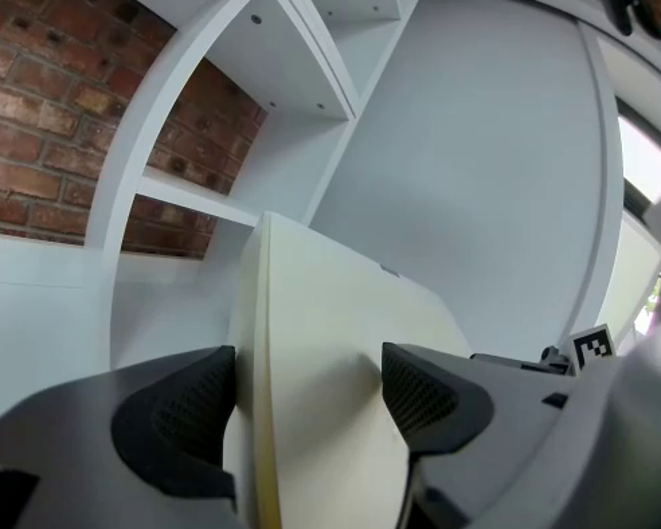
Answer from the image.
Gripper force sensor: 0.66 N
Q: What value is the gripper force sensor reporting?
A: 0.66 N
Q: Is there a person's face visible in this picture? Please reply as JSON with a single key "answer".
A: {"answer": "no"}
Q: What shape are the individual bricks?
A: Rectangular
Q: How much distance separates the camera from the spot at pixel column 200, row 328?
A: Roughly 34 cm
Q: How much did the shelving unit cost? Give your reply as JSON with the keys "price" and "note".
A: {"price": null, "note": "The cost can't be told from a photo."}
